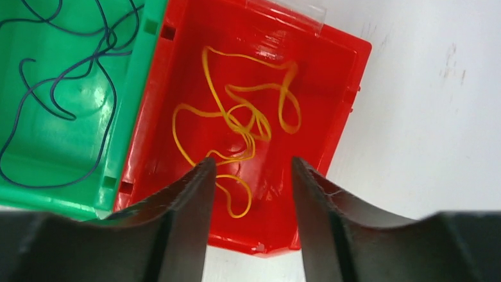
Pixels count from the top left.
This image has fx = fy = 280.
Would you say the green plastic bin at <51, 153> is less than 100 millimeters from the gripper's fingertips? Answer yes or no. No.
